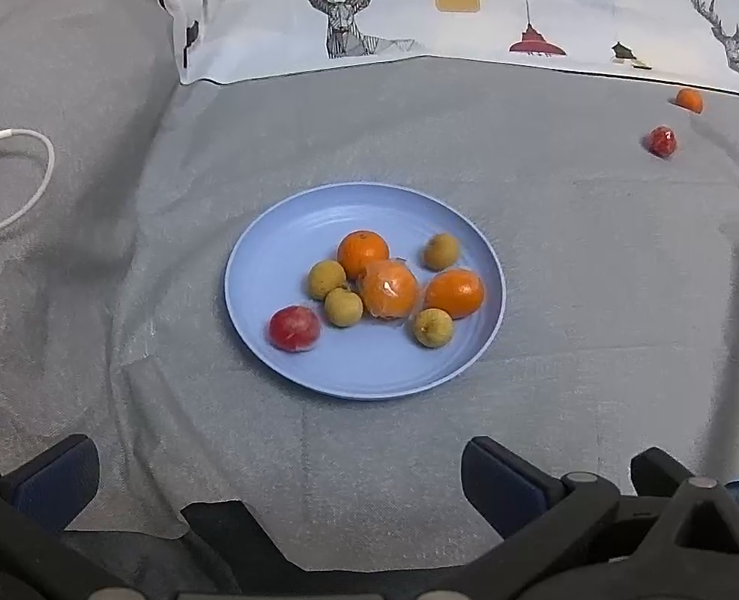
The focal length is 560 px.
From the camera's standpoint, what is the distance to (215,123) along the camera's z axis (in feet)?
1.812

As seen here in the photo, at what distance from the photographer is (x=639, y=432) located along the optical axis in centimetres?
34.6

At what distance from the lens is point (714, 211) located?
48.5 cm

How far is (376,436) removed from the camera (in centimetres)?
34.3

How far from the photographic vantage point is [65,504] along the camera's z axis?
0.347 ft

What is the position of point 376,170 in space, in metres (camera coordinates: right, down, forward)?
(0.008, -0.118, 0.502)

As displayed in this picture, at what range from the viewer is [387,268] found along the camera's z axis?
1.248 ft

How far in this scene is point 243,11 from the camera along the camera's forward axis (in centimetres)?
63.9

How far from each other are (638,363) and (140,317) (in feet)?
1.209

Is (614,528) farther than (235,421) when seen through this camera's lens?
No

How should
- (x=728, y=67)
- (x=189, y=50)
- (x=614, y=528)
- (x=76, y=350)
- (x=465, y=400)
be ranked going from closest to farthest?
(x=614, y=528) < (x=76, y=350) < (x=465, y=400) < (x=189, y=50) < (x=728, y=67)

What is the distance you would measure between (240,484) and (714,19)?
2.956ft

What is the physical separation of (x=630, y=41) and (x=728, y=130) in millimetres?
200

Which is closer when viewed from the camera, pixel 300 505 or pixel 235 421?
pixel 300 505

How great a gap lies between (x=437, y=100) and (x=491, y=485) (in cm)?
52.5

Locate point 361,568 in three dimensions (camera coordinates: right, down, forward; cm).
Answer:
(-0.1, 15.3, 29.3)

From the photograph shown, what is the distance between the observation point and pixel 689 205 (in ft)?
1.610

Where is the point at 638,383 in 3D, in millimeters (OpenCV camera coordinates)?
(197, 59, 369)

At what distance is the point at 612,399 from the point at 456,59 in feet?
1.498

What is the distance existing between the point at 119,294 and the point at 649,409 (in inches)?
15.58

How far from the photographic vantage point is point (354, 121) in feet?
1.810

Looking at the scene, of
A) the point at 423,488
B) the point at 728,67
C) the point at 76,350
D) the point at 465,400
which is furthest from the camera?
the point at 728,67

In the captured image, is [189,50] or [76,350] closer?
[76,350]
